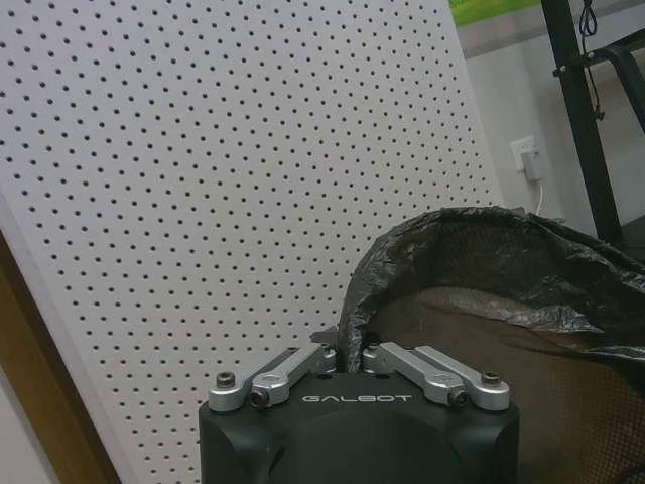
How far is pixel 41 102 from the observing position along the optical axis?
0.354m

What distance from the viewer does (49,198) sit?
360mm

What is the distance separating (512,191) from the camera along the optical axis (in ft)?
3.664

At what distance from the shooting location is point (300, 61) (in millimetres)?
415

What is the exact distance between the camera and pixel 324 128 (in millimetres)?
427

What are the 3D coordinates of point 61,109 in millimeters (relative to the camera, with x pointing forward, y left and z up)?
(358, 237, 126)

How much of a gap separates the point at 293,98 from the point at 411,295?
26.0 cm

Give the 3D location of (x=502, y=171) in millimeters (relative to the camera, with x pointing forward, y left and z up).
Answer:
(1085, -492, 210)

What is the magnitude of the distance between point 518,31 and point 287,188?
3.399ft

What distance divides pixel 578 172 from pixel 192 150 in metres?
1.192

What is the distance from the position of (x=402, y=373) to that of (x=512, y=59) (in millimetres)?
1194

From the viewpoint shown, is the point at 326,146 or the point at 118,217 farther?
the point at 326,146

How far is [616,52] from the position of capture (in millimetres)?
878

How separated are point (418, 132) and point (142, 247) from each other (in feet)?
1.066

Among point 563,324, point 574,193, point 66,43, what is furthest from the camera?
point 574,193

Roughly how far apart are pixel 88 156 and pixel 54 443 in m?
0.309

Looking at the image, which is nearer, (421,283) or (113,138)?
(421,283)

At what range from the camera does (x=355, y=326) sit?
0.208 metres

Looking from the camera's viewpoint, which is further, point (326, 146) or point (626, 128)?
point (626, 128)

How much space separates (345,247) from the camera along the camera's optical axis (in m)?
0.440

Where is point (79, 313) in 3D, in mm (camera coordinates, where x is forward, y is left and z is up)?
(372, 230, -61)

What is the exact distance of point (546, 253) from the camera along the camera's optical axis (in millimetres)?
261

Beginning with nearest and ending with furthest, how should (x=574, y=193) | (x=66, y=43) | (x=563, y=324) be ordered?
1. (x=563, y=324)
2. (x=66, y=43)
3. (x=574, y=193)
